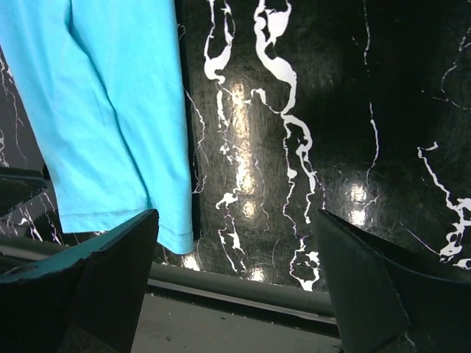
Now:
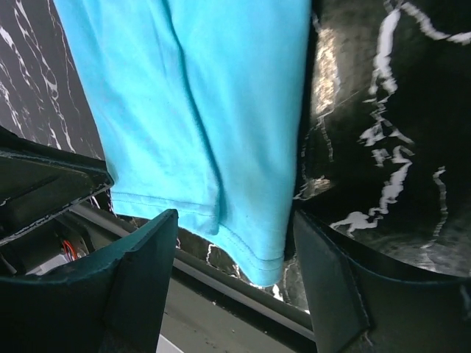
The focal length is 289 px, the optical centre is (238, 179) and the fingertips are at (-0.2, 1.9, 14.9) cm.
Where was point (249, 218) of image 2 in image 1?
[168, 210]
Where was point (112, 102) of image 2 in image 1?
[62, 146]
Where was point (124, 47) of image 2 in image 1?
[72, 109]
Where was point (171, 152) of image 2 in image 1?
[110, 176]
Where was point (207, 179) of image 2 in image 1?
[138, 190]
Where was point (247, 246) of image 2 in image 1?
[169, 230]
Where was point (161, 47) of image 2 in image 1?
[101, 108]
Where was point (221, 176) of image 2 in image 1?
[147, 186]
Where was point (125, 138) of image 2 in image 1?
[73, 172]
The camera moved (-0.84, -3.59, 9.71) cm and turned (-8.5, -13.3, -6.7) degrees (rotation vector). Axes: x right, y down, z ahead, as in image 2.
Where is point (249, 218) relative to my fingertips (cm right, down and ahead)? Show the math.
Match in image 1: (168, 210)
Lens distortion: small
Without the rotation = (168, 210) rotated by (8.5, 13.3, 6.7) degrees = (236, 162)
Shift in y = 162 - 218 = -56 px
Pixels from centre = 162 - 179 = -17 px
Depth = (focal length * move down - pixels from centre * move ahead) / shift = (289 * (-3.59) - (-17) * 9.71) / (-56) = (-1037.51 - (-165.07)) / (-56) = -872.44 / (-56) = 15.6 cm
Right of the camera = (x - centre x) * depth / focal length = (249 - 238) * 15.6 / 289 = 0.6 cm
Down from the camera = (y - centre y) * depth / focal length = (218 - 179) * 15.6 / 289 = 2.1 cm
Offset = (right, down, depth) - fingertips = (0.6, 2.1, 15.6) - (-0.2, 1.9, 14.9) = (0.8, 0.2, 0.7) cm
Between the fingers? yes
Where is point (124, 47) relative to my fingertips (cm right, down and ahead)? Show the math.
Match in image 1: (72, 109)
Lens distortion: small
Without the rotation = (72, 109) rotated by (8.5, 13.3, 6.7) degrees = (157, 56)
Shift in x = 157 - 124 = 33 px
Pixels from centre = 157 - 238 = -81 px
Depth = (focal length * move right - pixels from centre * move ahead) / shift = (289 * (-0.84) - (-81) * 9.71) / 33 = (-242.76 - (-786.51)) / 33 = 543.75 / 33 = 16.5 cm
Right of the camera = (x - centre x) * depth / focal length = (124 - 238) * 16.5 / 289 = -6.5 cm
Down from the camera = (y - centre y) * depth / focal length = (47 - 179) * 16.5 / 289 = -7.5 cm
Offset = (right, down, depth) - fingertips = (-6.5, -7.5, 16.5) - (-0.2, 1.9, 14.9) = (-6.3, -9.4, 1.6) cm
Between the fingers? no
